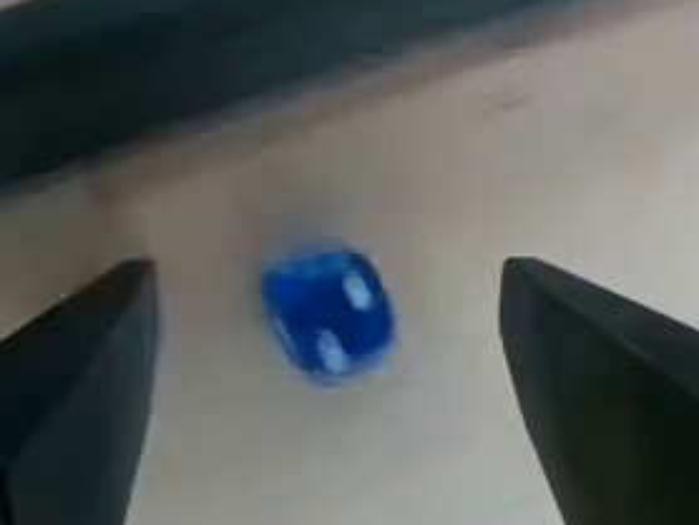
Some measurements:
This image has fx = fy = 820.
the small blue die distance from lens: 10.8 centimeters
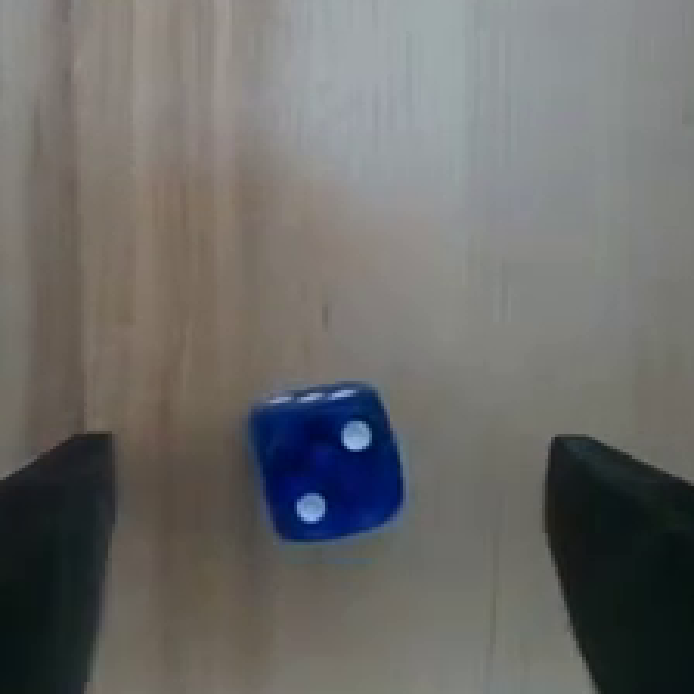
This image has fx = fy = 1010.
the tiny blue die distance from lens: 10.1 centimeters
